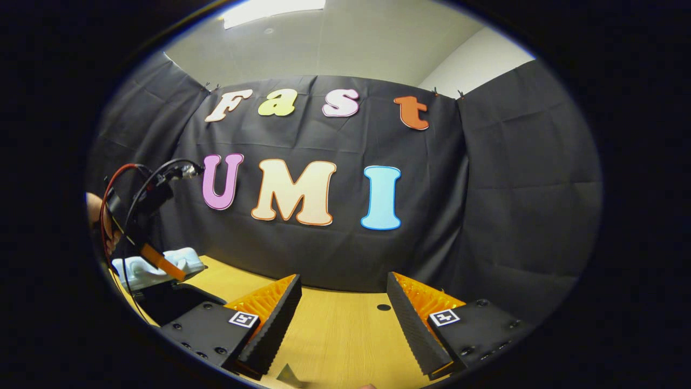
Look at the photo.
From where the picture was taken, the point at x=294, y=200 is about 71.1 centimetres away.
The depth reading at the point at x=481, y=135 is 70.2 centimetres.
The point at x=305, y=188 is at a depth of 72.3 centimetres.
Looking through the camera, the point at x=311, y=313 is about 47.8 centimetres away.
